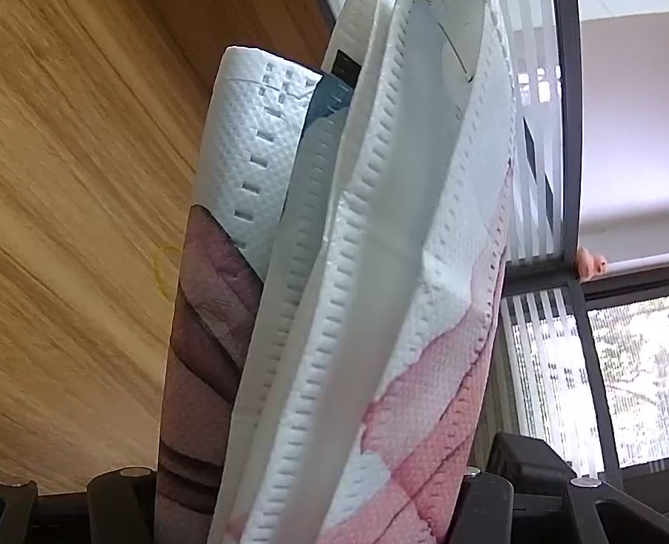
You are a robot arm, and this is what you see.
Q: Give me the direct distance from pixel (390, 295) to pixel (209, 456). Use millimetres. Reply in plain English.
A: About 36 mm.
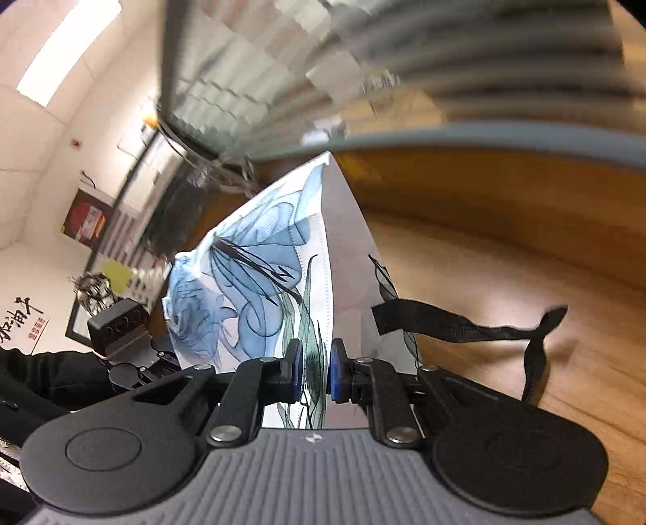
Q: Give me the direct distance from pixel (118, 479) to pixel (362, 364). Use millimetres. Reply in plain English.
A: About 80 mm.
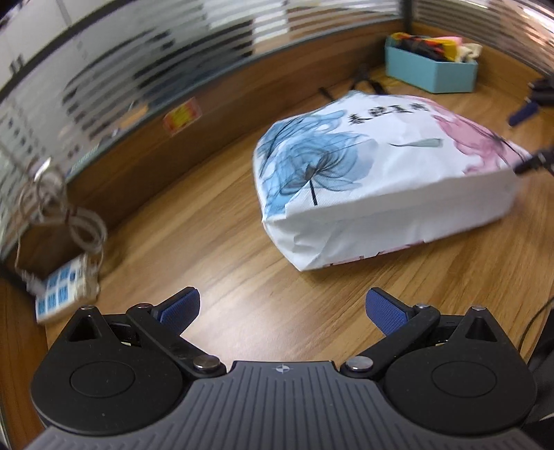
Q: Give me the direct distance from pixel (428, 255) to pixel (247, 72). Use millimetres. Reply in plain English.
A: About 423 mm.
